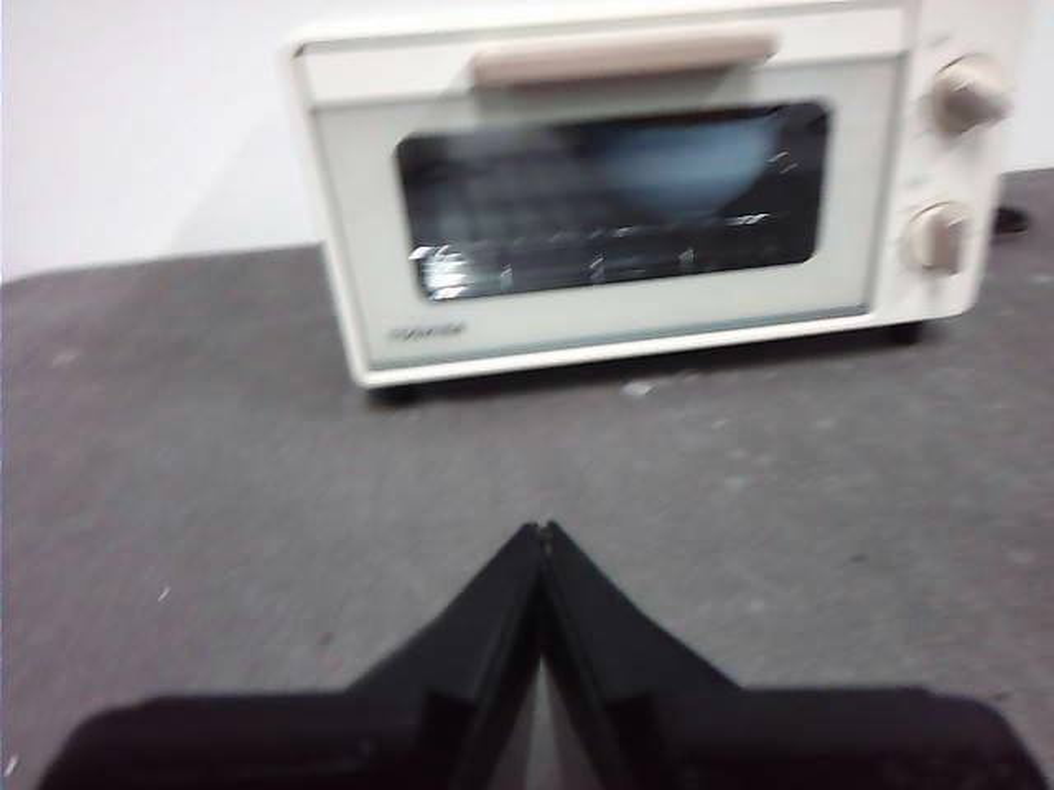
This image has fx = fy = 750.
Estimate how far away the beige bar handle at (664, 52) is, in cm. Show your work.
Real size ≈ 13.3 cm
Edge pixels: (473, 68), (778, 44)
Apparent size = √((778 − 473)² + (68 − 44)²) = 306 px
Depth = focal length × real size ÷ apparent size = 750 × 13.3 ÷ 306 = 32.6 cm
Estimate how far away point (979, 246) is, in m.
0.413
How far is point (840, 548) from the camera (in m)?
0.311
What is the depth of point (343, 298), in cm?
38.1
